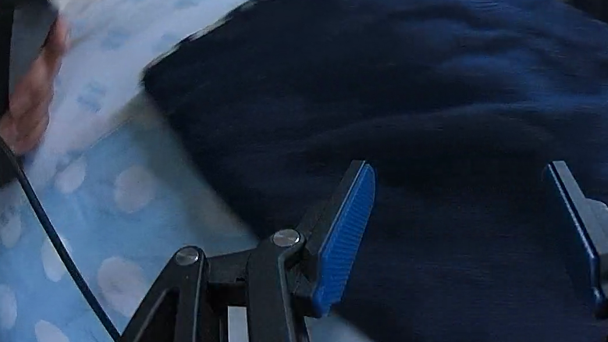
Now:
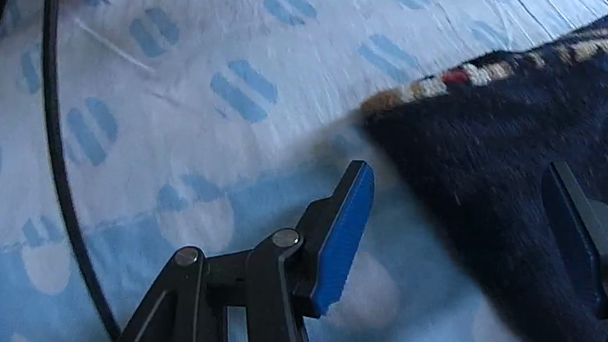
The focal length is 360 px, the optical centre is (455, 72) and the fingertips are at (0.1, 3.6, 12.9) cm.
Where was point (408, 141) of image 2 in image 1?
[174, 99]
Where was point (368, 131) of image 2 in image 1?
[150, 94]
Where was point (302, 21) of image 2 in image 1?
[121, 44]
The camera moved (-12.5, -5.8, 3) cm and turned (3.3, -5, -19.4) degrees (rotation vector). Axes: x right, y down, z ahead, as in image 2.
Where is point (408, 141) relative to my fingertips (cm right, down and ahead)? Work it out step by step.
Match in image 1: (174, 99)
Lens distortion: too large to triangulate
Depth by eye ~ 13.1 cm
Right of the camera = (x - centre x) * depth / focal length = (408 - 455) * 13.1 / 360 = -1.7 cm
Down from the camera = (y - centre y) * depth / focal length = (141 - 72) * 13.1 / 360 = 2.5 cm
From the fingertips = (right, down, depth) - fingertips = (-1.7, 2.5, 13.1) - (0.1, 3.6, 12.9) = (-1.8, -1.1, 0.2) cm
Is that point where the fingertips would close? yes
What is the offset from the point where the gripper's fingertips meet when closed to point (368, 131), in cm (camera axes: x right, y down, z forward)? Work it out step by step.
Match in image 1: (150, 94)
Lens distortion: too large to triangulate
Depth by eye ~ 13.8 cm
Right of the camera ~ -3.5 cm
Down from the camera ~ 2.3 cm
From the fingertips = (right, down, depth) - fingertips = (-3.5, 2.3, 13.8) - (0.1, 3.6, 12.9) = (-3.6, -1.3, 0.9) cm
Is that point where the fingertips would close? maybe
